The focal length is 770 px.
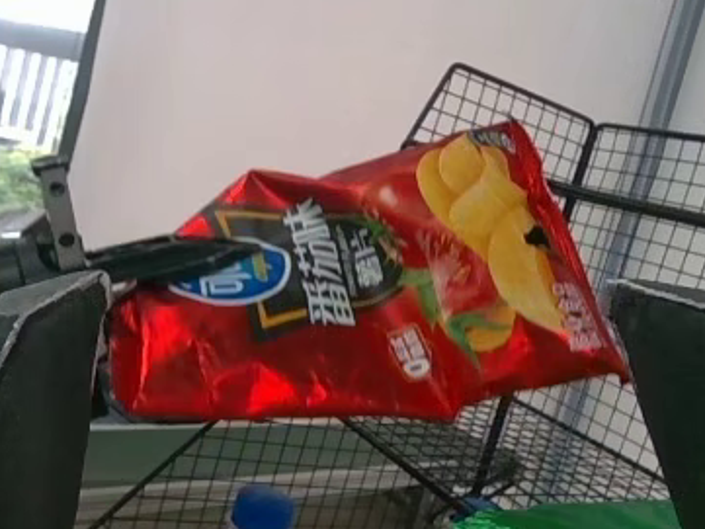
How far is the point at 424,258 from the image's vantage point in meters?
0.295

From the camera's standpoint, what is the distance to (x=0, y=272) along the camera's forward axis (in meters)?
0.285

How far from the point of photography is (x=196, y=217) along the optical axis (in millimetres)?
298

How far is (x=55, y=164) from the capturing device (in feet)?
0.959

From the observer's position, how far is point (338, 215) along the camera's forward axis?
0.299 metres

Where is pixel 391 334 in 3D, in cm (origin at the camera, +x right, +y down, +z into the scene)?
(1.4, 2.5, 28.5)

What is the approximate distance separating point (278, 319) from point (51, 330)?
20.1 centimetres

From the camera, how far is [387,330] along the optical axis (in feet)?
0.937

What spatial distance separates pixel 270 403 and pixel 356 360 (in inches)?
1.35

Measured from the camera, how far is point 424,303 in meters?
0.290

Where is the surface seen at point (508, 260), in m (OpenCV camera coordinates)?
(0.058, -0.002, 0.296)

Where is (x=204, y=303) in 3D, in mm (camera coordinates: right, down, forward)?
(-54, 14, 280)

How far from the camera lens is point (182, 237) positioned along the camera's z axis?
291 mm

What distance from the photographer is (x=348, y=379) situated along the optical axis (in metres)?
0.278
